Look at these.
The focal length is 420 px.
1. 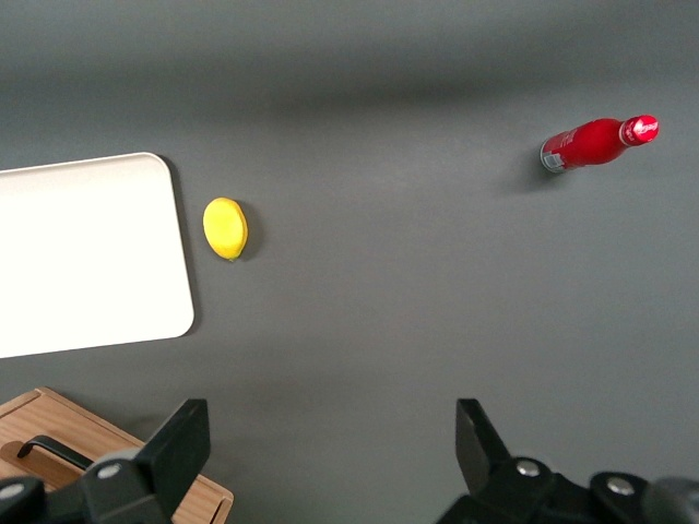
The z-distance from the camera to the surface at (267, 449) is 65.1 cm.
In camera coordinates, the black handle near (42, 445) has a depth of 53.3 cm.
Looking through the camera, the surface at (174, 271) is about 60.8 cm away.
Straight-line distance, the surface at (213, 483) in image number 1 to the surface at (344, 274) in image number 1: 39.0 cm.
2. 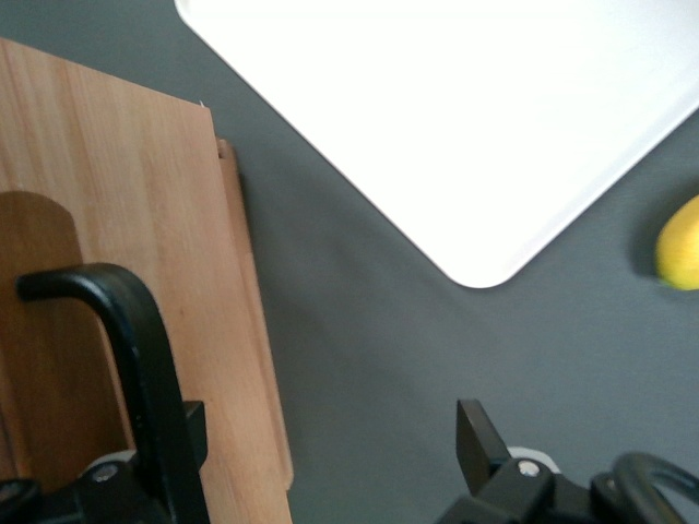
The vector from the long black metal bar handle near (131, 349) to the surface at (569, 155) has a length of 30.9 cm.
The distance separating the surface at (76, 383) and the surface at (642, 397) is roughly 37.3 cm.
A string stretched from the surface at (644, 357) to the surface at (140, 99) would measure 37.3 cm.
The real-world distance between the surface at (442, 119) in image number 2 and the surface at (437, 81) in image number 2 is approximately 2.9 cm.
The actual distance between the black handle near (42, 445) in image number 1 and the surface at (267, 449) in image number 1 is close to 29.4 cm.
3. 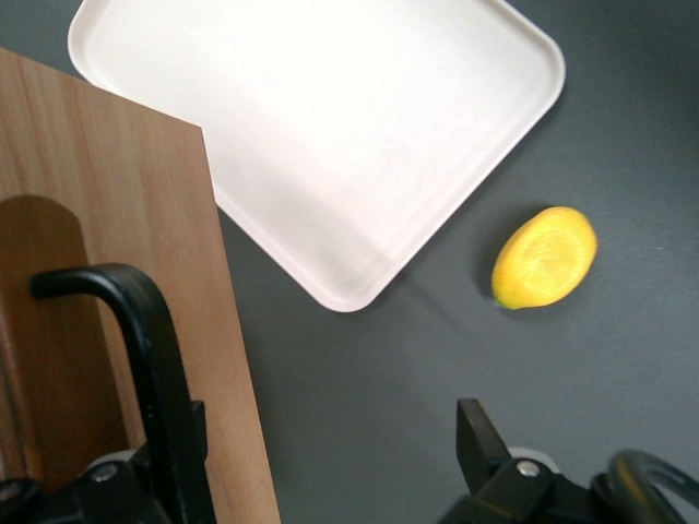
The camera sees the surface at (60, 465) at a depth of 11.8 cm.
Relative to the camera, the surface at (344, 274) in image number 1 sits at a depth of 61.7 cm.
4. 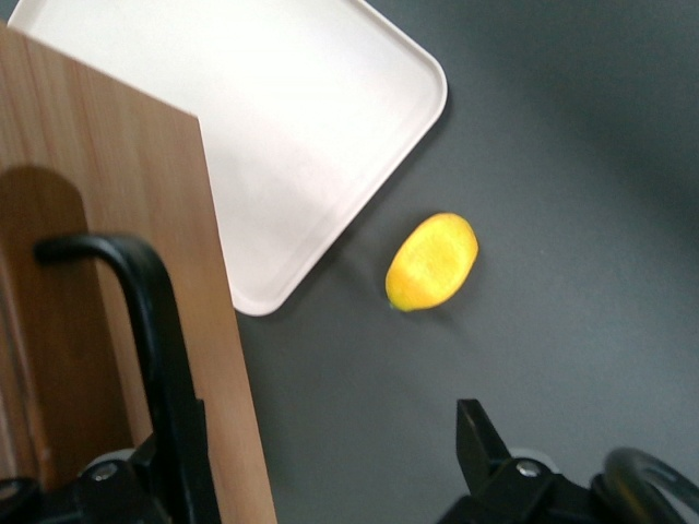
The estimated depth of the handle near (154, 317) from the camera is 10.9 cm.
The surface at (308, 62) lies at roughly 35.0 cm from the camera.
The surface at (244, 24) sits 35.7 cm from the camera.
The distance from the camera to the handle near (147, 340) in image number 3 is 10.6 cm.
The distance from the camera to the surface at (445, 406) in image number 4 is 36.2 cm.
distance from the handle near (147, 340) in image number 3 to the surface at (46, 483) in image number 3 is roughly 5.1 cm
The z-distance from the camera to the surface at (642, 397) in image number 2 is 32.5 cm.
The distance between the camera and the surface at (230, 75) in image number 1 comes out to 57.7 cm.
